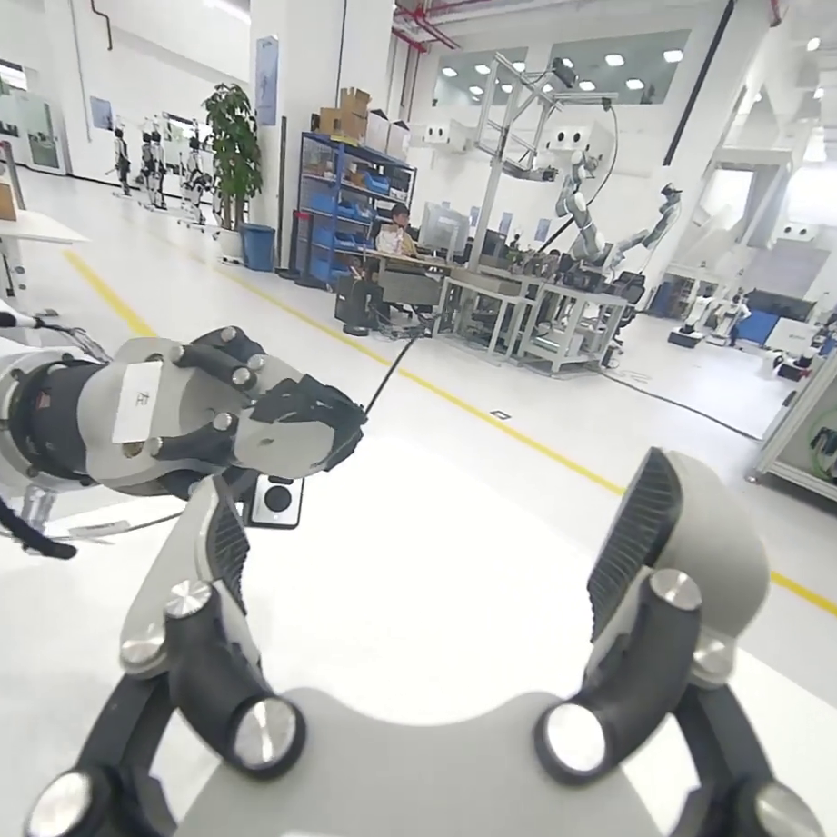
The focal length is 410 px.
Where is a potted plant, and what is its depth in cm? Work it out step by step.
Pixel: (229, 108)
Edge pixels: (214, 173), (259, 167)
Apparent span = sqrt((259 - 214)**2 + (173 - 167)**2) = 45 px
Actual span ~ 50.9 cm
Depth = focal length * actual span / apparent span = 410 * 50.9 / 45 = 463.8 cm
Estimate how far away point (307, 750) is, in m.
0.056
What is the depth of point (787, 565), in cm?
192.0
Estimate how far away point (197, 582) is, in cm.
8.2
